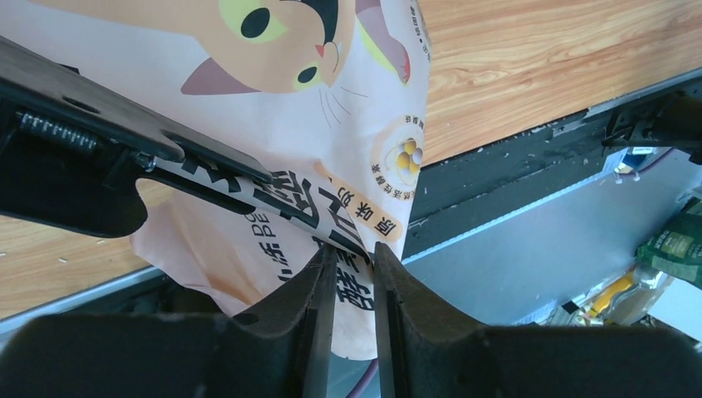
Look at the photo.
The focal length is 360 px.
Q1. How far into the scene is the point at [45, 165], counting from the camera in cm?
A1. 8.5 centimeters

Q2. Range to the point at [666, 53] in cm?
A2. 42.2 centimeters

Q3. Is the camera more than 36 centimeters away from the point at [584, 278]? (Y/N)
A3. Y

Q4. I'd like to know the distance between the point at [337, 235] and the point at [584, 278]. Give it in cm.
A4. 80.7 centimeters

Q5. Can you tell if the point at [420, 257] is more than 30 centimeters away from the camera? (Y/N)
A5. Y

Q6. Estimate how far the point at [45, 165] lies from the point at [666, 53] in the physical scene. Give it in cm.
A6. 58.2 centimeters

